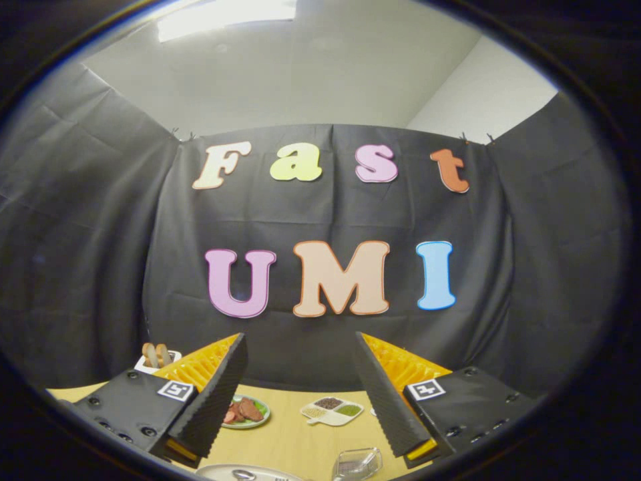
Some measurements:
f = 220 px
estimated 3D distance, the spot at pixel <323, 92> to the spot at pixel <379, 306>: 250.9cm
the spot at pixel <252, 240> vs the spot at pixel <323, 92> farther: the spot at pixel <323, 92>
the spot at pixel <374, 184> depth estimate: 89.3cm
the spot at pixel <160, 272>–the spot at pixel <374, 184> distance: 106.2cm
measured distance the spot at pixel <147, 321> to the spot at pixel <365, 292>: 100.8cm
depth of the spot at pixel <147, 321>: 72.8cm
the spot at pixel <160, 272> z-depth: 80.1cm
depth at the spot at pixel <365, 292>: 76.1cm
